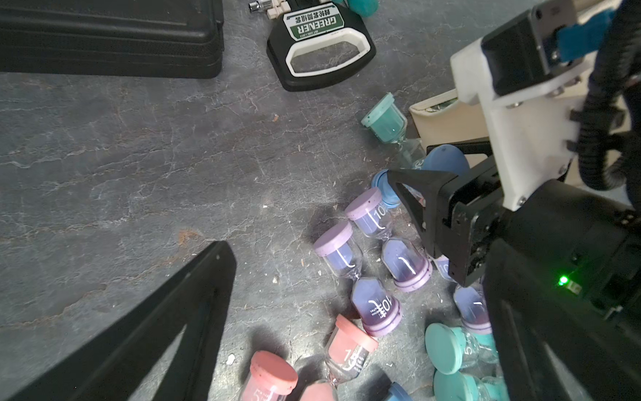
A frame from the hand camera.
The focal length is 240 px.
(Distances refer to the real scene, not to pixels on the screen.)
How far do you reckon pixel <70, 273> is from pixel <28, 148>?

roughly 10.7cm

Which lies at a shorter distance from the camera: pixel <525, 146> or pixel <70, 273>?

pixel <525, 146>

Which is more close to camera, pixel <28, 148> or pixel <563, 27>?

pixel <563, 27>

